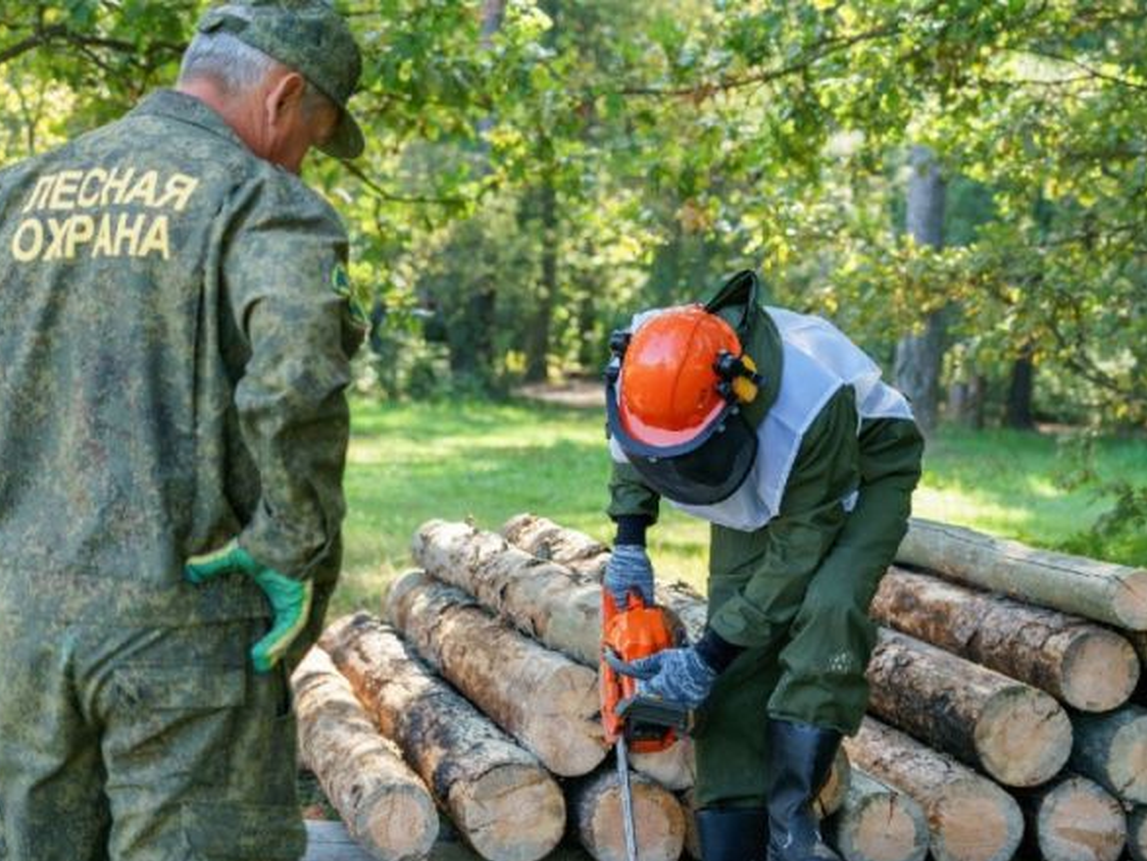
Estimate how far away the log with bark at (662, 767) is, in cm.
572.7
